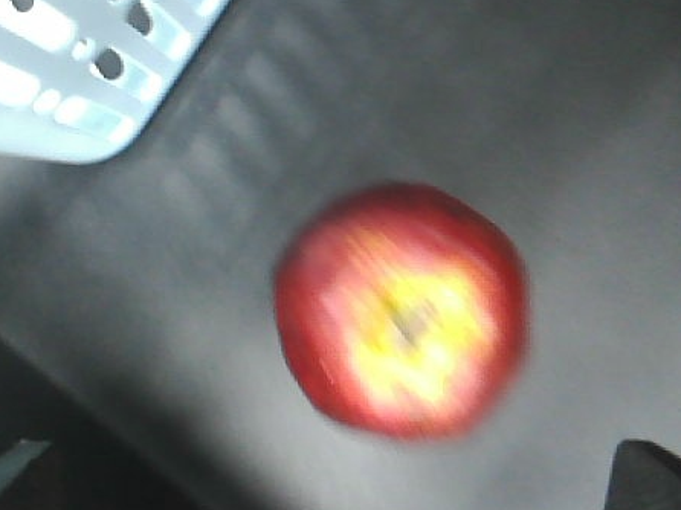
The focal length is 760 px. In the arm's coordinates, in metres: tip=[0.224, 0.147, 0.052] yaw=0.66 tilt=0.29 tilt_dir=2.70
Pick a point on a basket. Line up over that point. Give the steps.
Basket: pixel (32, 61)
Where the gripper would land: (375, 395)
Offset right in the image ≈ -0.084 m
Offset up in the image ≈ 0.081 m
Image right, in the arm's axes = (cos(yaw), sin(yaw)) = (cos(0.66), sin(0.66)) = (0.790, 0.613)
Image up, in the arm's axes = (-sin(yaw), cos(yaw)) = (-0.613, 0.790)
Move = offset right * image right + offset up * image up = -0.084 * (0.790, 0.613) + 0.081 * (-0.613, 0.790) = (-0.116, 0.012) m
Target = tip + move = (0.224, 0.147) + (-0.116, 0.012) = (0.108, 0.159) m
Distance to move = sqrt((-0.116)^2 + 0.012^2) = 0.117 m
Already lined up (within 0.02 m)? 0.117 >= 0.02, so no
